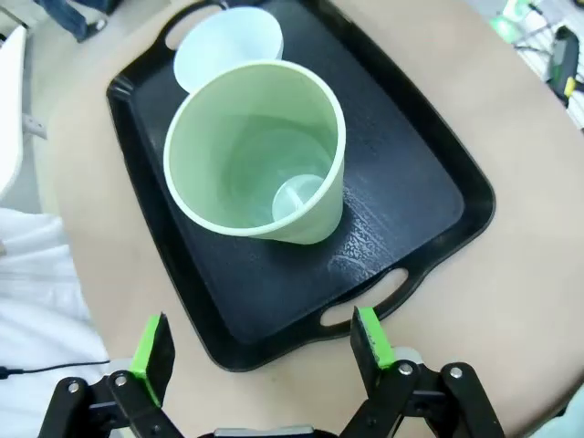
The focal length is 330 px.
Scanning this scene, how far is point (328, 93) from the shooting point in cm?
14.1

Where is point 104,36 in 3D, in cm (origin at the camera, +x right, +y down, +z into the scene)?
(-122.4, -128.2, 174.5)

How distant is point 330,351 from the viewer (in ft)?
0.915

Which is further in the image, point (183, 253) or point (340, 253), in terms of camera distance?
point (183, 253)

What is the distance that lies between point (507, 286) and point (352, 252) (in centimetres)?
15.1

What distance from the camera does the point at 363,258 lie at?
0.931 ft

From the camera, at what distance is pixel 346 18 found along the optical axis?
0.981ft

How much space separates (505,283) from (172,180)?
283 mm

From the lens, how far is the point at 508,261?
9.97 inches

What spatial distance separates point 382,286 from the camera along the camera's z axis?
27.7cm

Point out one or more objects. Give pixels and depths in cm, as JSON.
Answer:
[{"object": "cup", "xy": [255, 164], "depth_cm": 24.9}]

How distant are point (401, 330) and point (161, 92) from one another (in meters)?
0.378

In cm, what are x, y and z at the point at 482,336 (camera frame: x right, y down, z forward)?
(17.6, 9.8, 24.9)

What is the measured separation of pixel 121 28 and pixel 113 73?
186.5 cm

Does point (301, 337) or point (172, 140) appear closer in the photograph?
point (172, 140)

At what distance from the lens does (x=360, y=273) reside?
0.282 meters

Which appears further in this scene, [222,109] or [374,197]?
[374,197]

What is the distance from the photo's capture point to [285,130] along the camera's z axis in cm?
22.1
